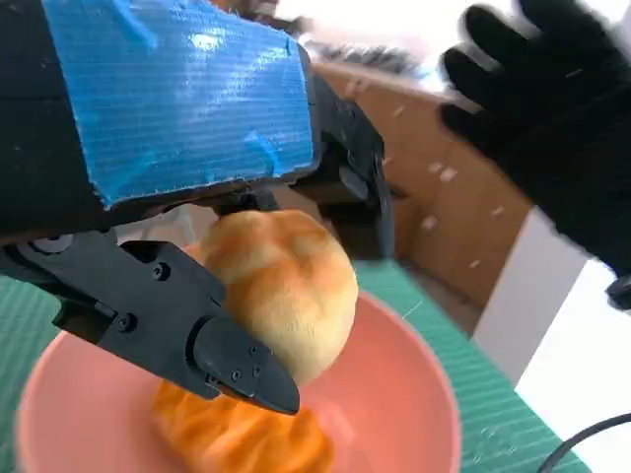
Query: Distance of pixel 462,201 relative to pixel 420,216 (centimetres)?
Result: 20.0 centimetres.
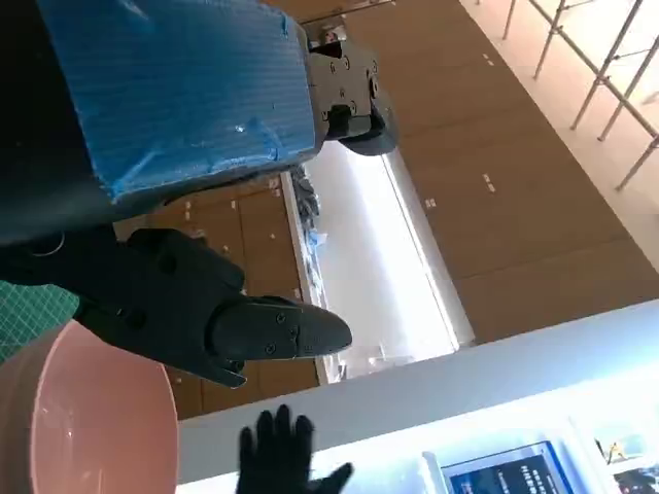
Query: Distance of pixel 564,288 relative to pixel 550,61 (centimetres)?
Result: 206.5 centimetres.
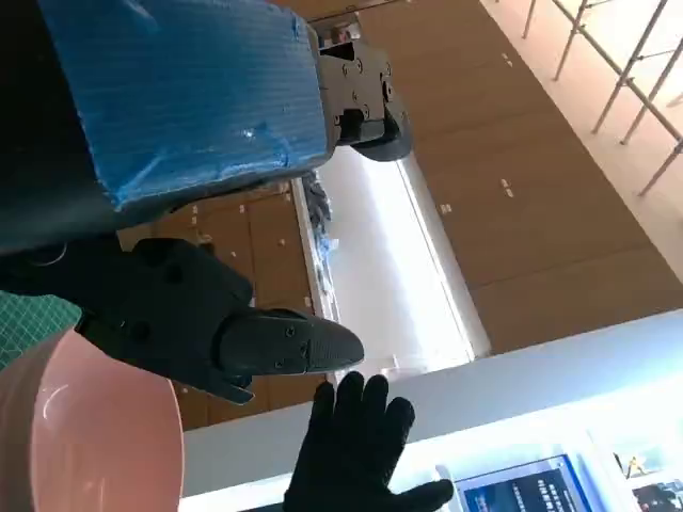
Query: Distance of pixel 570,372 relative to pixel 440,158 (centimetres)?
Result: 159.5 centimetres.
